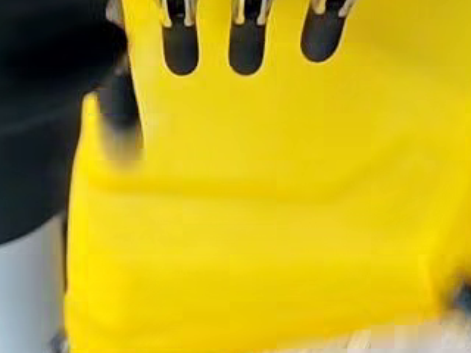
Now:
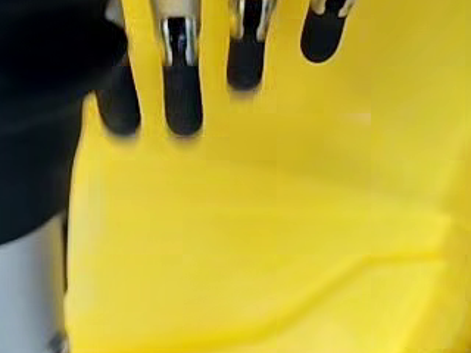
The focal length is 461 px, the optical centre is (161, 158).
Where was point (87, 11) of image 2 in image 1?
on the gripper
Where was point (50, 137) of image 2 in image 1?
on the gripper
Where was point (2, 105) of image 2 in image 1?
on the gripper
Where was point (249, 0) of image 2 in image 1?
on the gripper
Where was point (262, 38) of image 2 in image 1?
on the gripper
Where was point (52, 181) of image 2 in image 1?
on the gripper
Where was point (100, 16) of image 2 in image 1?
on the gripper
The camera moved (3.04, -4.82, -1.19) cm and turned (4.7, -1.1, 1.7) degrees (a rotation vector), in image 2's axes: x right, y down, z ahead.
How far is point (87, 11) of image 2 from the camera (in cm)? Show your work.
Same point in image 1: it moves with the camera, so can't triangulate
Depth ≈ 5.8 cm
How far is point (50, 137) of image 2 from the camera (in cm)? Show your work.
Same point in image 1: it moves with the camera, so can't triangulate
Depth ≈ 6.5 cm
